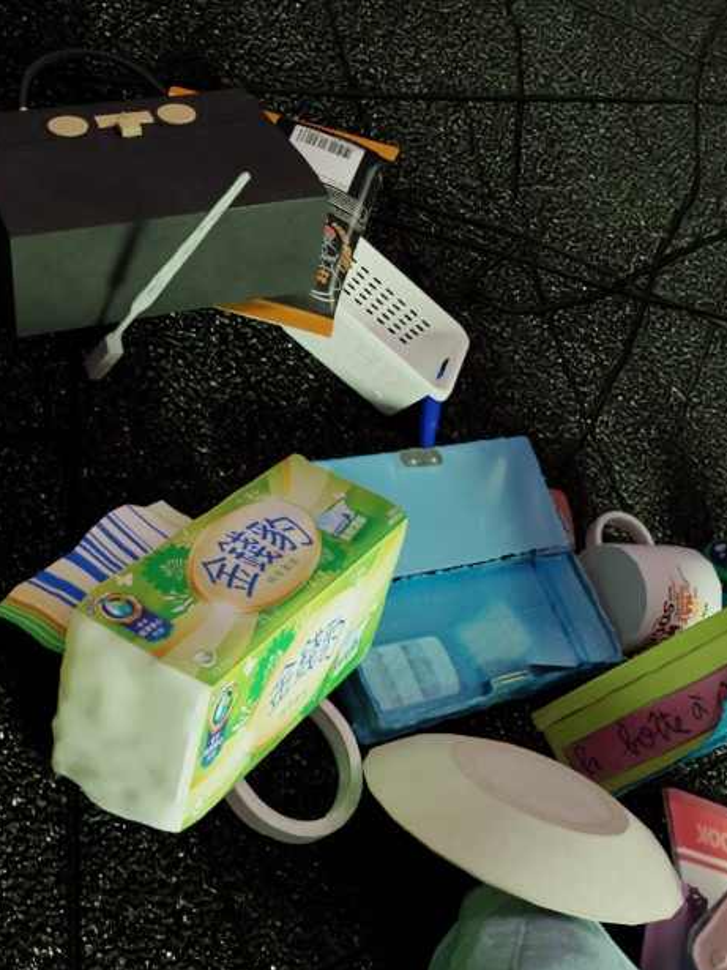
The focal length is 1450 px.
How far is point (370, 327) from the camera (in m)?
0.951
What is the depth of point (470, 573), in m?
0.895
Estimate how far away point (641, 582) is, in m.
0.988
